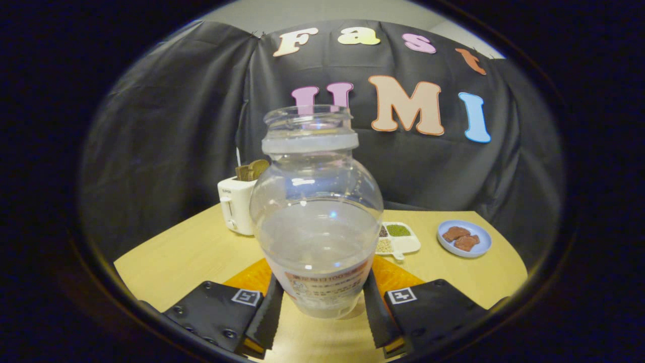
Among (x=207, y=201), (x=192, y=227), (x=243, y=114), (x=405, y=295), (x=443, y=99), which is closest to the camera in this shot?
(x=405, y=295)

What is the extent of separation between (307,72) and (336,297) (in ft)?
3.21

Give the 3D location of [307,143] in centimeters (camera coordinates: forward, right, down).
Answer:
(6.3, -0.8, -2.0)

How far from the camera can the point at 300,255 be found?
6.5 centimetres

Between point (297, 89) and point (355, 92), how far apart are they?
0.31 meters

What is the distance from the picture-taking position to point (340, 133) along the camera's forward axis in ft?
0.22

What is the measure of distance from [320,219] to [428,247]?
16.32 inches

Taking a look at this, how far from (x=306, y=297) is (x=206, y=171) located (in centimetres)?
86.5

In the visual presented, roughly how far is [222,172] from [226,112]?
1.268ft

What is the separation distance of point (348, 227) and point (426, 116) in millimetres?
746

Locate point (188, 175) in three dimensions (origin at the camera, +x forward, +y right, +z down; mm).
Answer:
(578, -658, -67)

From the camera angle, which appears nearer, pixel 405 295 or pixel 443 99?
pixel 405 295

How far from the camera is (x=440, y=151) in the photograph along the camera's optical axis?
0.58 m

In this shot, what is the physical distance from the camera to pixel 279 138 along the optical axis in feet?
0.21

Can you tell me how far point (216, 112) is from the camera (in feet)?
2.12

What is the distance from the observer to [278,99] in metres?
0.75

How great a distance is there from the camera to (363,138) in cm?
68.4

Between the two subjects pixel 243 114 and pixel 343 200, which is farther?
pixel 243 114

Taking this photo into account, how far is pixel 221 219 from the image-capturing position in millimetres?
482

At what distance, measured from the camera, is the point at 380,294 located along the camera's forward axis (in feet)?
0.24

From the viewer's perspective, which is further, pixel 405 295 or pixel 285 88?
pixel 285 88

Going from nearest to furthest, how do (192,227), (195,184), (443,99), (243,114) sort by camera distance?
(192,227) → (443,99) → (195,184) → (243,114)

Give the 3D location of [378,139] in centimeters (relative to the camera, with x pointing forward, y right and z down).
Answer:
(66.2, 22.4, -23.8)
